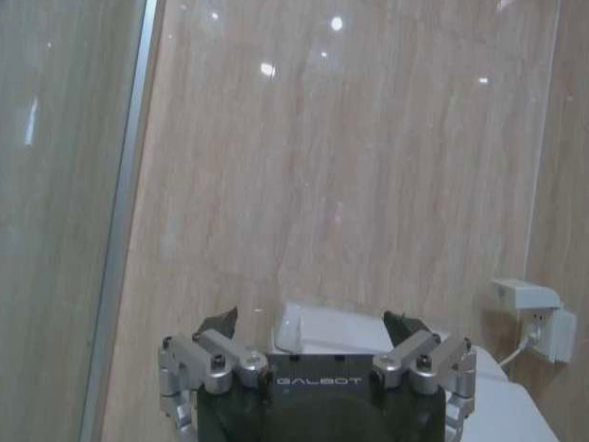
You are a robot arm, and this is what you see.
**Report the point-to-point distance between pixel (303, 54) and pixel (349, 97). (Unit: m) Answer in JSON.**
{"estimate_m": 0.132}

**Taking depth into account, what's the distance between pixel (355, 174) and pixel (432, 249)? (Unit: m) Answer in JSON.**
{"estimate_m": 0.232}

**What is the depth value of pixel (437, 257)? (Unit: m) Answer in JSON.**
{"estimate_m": 0.735}

